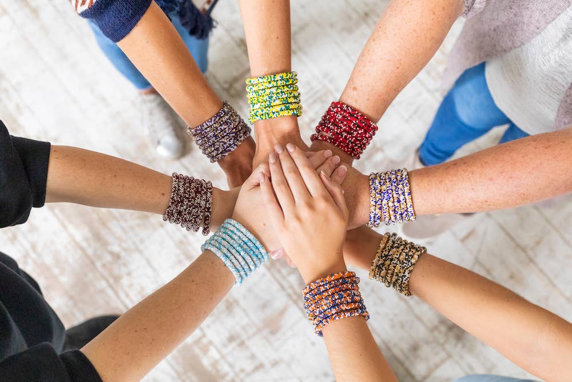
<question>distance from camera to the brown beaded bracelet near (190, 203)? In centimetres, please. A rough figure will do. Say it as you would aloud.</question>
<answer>Seventy-four centimetres.</answer>
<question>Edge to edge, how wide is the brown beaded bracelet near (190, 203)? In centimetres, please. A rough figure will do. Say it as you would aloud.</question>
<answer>Seven centimetres.</answer>
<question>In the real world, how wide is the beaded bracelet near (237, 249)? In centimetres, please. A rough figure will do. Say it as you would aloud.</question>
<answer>Seven centimetres.</answer>
